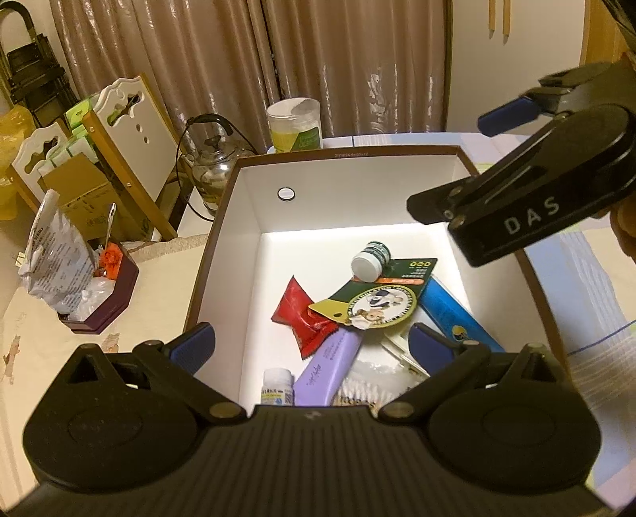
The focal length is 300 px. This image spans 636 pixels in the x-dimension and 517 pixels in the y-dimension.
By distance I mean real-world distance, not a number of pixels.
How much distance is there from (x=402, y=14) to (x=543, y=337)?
4.530 feet

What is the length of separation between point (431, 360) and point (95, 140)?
2.913 feet

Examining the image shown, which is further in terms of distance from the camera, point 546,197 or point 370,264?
point 370,264

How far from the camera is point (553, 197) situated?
0.231 feet

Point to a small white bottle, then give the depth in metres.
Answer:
(277, 384), 0.236 metres

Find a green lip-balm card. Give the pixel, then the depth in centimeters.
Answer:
(381,302), 25.9 centimeters

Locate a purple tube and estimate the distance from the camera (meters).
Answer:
(330, 370), 0.244 meters

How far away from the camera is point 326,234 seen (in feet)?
1.227

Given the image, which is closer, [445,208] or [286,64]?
[445,208]

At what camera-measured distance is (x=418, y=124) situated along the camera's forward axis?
4.533 ft

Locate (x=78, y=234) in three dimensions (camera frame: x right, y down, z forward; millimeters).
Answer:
(-704, -55, 690)

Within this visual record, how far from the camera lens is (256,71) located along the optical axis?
1149 mm

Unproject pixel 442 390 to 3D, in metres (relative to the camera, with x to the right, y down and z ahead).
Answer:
(0.033, 0.035, 0.065)

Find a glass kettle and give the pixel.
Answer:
(214, 175)

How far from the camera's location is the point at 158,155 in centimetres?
87.9

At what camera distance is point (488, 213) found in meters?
0.085

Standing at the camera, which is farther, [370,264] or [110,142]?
[110,142]

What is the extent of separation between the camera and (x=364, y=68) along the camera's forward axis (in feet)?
3.897

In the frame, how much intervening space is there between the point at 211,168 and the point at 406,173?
713 millimetres

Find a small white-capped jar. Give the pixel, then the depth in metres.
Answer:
(369, 263), 0.287 metres

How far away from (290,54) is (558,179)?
4.489 feet

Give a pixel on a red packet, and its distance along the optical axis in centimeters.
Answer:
[302,314], 27.0 centimeters

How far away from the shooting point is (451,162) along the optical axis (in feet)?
0.945
